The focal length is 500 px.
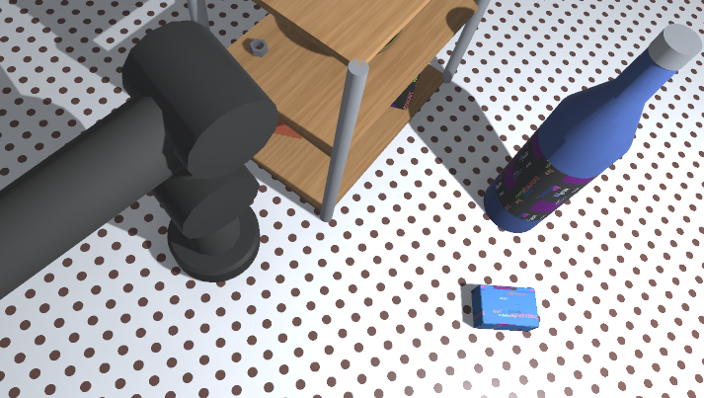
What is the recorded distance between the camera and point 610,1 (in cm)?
83.2

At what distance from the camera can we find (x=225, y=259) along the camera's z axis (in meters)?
0.531

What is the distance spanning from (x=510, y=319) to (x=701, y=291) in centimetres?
27.3

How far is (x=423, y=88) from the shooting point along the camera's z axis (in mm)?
697

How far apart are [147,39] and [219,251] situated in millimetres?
253

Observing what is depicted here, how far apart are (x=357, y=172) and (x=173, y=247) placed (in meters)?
0.235

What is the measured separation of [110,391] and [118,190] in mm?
273

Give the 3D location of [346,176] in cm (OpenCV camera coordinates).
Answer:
(-0.8, -2.8, 62.3)

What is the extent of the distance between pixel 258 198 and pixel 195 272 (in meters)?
0.122

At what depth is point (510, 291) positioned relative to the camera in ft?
1.849

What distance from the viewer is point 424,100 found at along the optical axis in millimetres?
689

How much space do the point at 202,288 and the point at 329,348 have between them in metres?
0.153

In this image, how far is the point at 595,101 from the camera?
441mm

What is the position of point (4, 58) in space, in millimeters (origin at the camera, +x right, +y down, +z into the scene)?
(-443, -179, 638)

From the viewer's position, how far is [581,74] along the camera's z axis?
756 millimetres

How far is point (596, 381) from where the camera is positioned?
0.564 meters

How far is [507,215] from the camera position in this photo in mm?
602

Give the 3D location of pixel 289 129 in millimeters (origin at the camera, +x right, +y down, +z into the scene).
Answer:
(-77, -85, 621)
